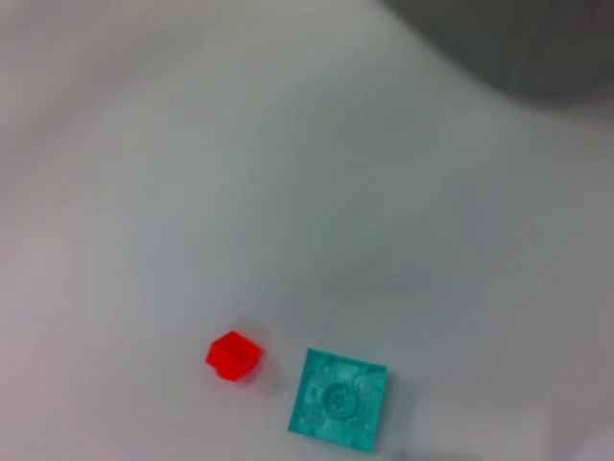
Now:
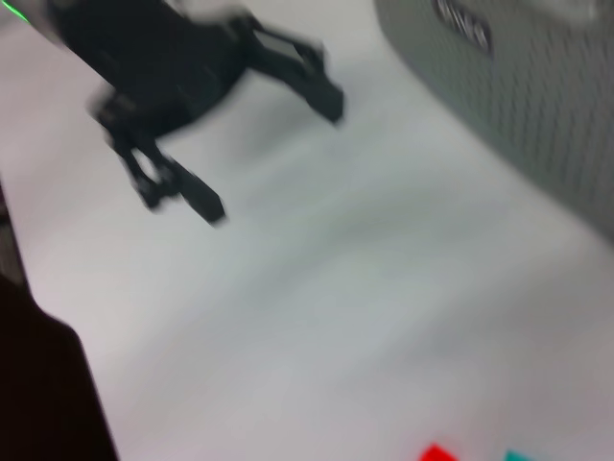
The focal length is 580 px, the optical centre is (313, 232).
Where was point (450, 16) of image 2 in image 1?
out of view
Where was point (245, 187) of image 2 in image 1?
out of view
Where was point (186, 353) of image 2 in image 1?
out of view
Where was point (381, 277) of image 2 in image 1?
[168, 110]
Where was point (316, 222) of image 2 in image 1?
[84, 41]
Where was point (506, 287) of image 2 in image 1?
[325, 115]
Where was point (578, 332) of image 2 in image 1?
[408, 166]
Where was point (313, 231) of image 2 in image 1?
[79, 54]
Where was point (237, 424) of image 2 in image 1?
out of view
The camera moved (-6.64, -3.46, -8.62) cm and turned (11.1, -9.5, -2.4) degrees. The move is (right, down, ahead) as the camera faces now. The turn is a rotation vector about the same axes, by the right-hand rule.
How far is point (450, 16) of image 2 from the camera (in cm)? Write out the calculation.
Same point in image 1: out of view, so can't triangulate
Depth ≈ 34.2 cm
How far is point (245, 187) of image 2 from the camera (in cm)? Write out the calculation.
Same point in image 1: out of view, so can't triangulate
Depth ≈ 46.6 cm
